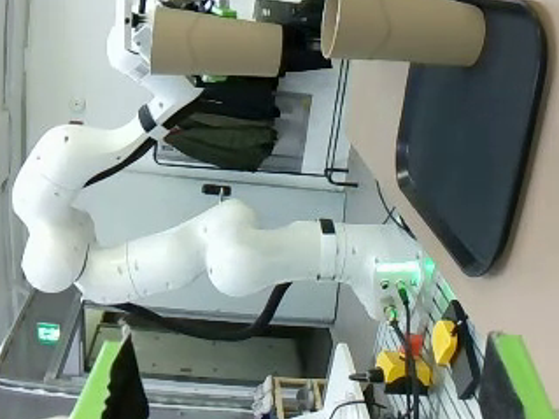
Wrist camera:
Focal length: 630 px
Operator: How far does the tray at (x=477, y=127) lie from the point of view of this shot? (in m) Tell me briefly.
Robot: Approximately 0.62m.
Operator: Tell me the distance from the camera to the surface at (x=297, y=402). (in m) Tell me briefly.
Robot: The depth is 3.77m.
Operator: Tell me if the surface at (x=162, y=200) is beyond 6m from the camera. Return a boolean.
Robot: False
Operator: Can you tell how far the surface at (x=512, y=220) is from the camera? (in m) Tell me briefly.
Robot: The camera is 0.53m from the surface at (x=512, y=220).
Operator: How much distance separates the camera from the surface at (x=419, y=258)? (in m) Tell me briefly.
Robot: Depth: 1.10m.
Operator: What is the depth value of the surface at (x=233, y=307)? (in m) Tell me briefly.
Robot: Its depth is about 4.62m.
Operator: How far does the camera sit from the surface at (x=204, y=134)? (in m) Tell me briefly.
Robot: Close to 4.39m.
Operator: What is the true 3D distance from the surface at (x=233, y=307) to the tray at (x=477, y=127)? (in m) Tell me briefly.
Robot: Looks like 4.11m.
